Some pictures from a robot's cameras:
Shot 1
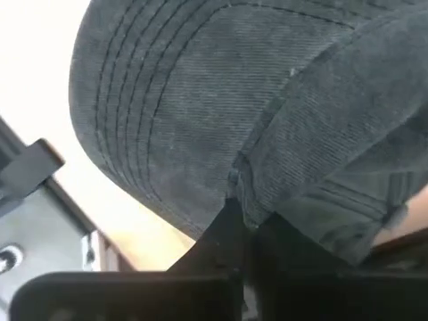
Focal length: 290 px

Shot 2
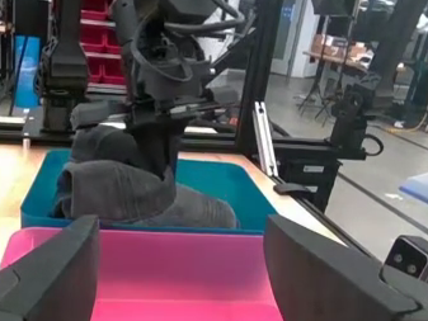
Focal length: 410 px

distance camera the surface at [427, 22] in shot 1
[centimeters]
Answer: Roughly 8.5 centimeters from the viewpoint.
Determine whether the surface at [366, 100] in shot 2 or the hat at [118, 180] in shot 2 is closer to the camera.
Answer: The hat at [118, 180] in shot 2.
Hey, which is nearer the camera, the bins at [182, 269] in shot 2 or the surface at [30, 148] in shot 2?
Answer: The closer one is the bins at [182, 269] in shot 2.
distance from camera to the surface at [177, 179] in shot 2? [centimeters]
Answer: It's 55.5 centimeters away.
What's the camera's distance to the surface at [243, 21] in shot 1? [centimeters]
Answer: The camera is 9.9 centimeters from the surface at [243, 21] in shot 1.
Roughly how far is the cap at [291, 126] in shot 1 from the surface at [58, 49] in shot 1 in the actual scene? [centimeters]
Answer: Close to 18.9 centimeters.
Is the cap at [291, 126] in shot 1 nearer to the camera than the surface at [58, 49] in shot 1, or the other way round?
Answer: The cap at [291, 126] in shot 1, by the look of it.
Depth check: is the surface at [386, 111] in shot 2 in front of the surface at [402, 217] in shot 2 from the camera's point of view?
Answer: Yes.
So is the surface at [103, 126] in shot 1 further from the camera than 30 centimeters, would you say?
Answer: No.
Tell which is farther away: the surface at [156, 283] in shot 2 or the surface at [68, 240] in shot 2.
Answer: The surface at [156, 283] in shot 2 is deeper.
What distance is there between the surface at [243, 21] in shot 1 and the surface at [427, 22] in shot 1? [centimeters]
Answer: Approximately 5.6 centimeters.
